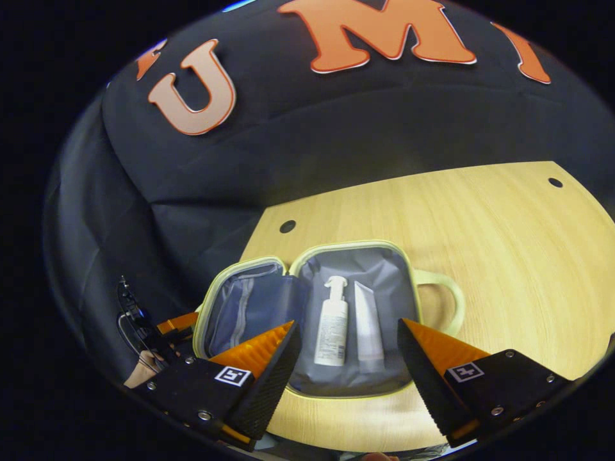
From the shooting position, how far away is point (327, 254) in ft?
1.277

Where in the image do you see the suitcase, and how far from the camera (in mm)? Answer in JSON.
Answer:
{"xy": [309, 320], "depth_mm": 331}

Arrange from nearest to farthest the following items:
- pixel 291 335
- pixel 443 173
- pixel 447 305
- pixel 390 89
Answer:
pixel 291 335, pixel 447 305, pixel 390 89, pixel 443 173

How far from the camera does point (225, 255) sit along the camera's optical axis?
784mm

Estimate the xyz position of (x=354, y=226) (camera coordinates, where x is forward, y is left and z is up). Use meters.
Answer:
(0.501, -0.116, 0.012)

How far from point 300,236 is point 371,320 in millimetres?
327

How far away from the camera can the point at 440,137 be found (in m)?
0.385

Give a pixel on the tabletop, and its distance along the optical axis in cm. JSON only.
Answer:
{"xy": [508, 257], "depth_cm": 25.5}

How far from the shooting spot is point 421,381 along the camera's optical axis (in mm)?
69

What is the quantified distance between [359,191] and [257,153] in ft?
1.051

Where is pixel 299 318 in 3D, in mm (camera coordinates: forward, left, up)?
(323, 19, -170)

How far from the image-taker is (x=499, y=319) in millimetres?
194

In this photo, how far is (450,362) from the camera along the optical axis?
0.206 feet

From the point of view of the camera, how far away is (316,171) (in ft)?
1.795

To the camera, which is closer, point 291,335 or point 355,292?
point 291,335

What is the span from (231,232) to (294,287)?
47.1 centimetres

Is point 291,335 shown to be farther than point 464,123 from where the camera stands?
No

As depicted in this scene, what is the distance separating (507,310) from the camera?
7.64 inches

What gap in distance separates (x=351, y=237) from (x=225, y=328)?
1.227 ft
